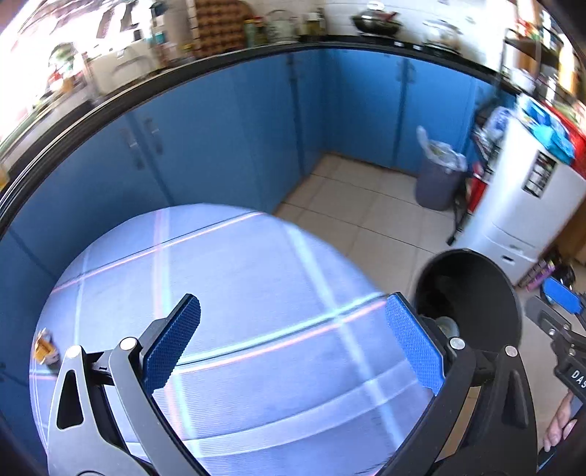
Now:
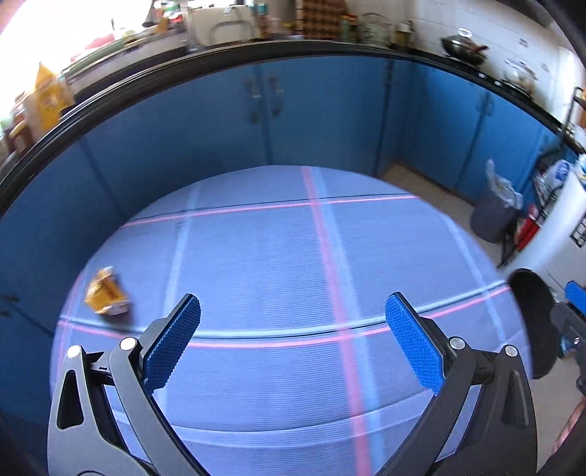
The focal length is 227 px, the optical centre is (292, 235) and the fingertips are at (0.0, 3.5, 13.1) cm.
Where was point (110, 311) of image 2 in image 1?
[47, 361]
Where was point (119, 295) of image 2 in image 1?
[51, 349]
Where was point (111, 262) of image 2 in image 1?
[47, 324]
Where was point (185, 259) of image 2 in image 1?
[80, 316]
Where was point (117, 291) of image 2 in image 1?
[49, 347]
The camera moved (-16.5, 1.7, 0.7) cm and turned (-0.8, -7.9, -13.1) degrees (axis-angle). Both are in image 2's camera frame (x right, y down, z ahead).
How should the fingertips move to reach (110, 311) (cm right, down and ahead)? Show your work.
Match in image 1: (47, 361)
Lens distortion: too large to triangulate
Depth by eye ≈ 16.4 cm
Right of the camera ≈ -18.4 cm
Down from the camera ≈ 7.7 cm
Offset = (right, down, depth) − fingertips = (-18.4, 7.7, 16.4) − (0.0, 3.5, 13.1) = (-18.4, 4.2, 3.3) cm
Between the fingers? no
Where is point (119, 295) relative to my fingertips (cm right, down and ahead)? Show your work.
Match in image 1: (51, 349)
Lens distortion: too large to triangulate
Depth by eye ≈ 18.2 cm
Right of the camera ≈ -18.3 cm
Down from the camera ≈ 6.4 cm
Offset = (right, down, depth) − fingertips = (-18.3, 6.4, 18.2) − (0.0, 3.5, 13.1) = (-18.3, 2.9, 5.1) cm
Between the fingers? no
